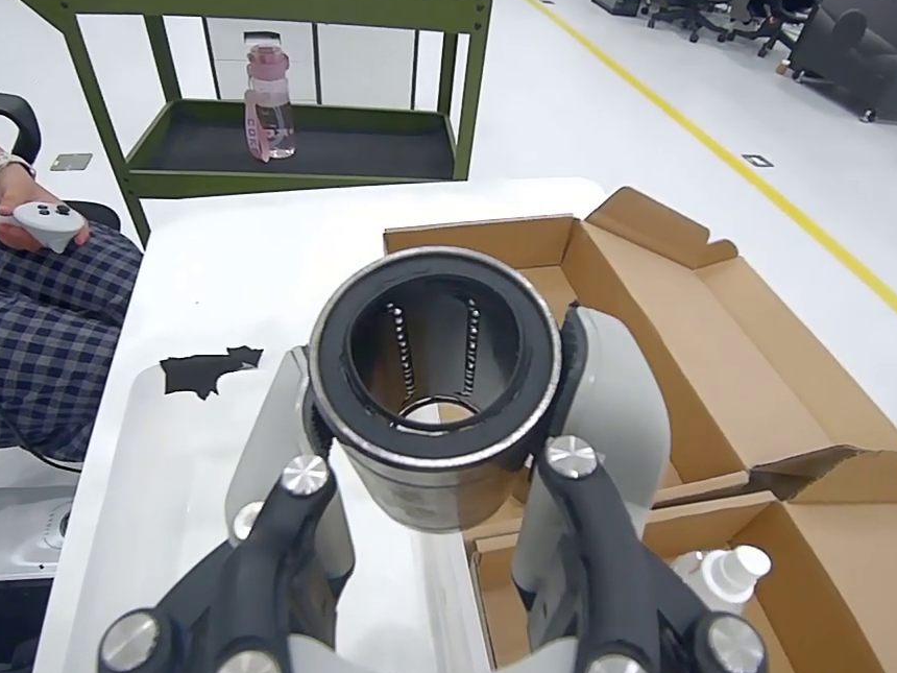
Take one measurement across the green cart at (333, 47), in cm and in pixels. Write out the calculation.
Physical size ≈ 65.2 cm
Edge pixels: (85, 95), (489, 18)
Apparent size = √((489 − 85)² + (95 − 18)²) = 411 px
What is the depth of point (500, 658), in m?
0.31
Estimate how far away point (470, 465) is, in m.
0.10
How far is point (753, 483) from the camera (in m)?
0.33
